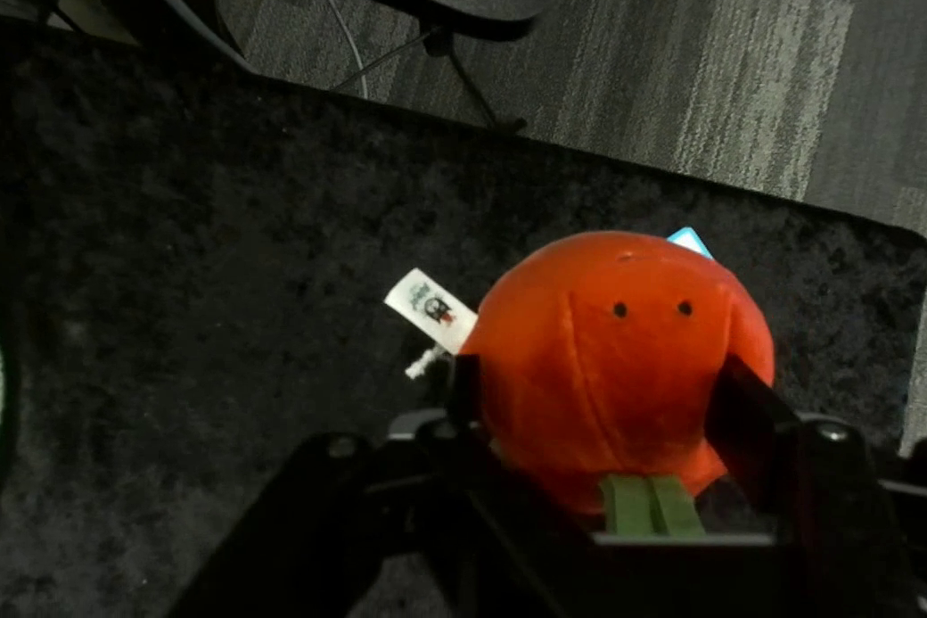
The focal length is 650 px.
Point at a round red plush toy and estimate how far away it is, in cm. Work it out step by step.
Position in the image: (616, 333)
Edges: (484, 298), (705, 420)
Size in the image = sqrt((705 - 484)^2 + (420 - 298)^2) = 252 px
Actual size ≈ 6.0 cm
Depth = focal length * actual size / size in the image = 650 * 6.0 / 252 = 15.5 cm
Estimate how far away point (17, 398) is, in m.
0.206
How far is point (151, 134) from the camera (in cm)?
21.2
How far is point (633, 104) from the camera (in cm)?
127.0
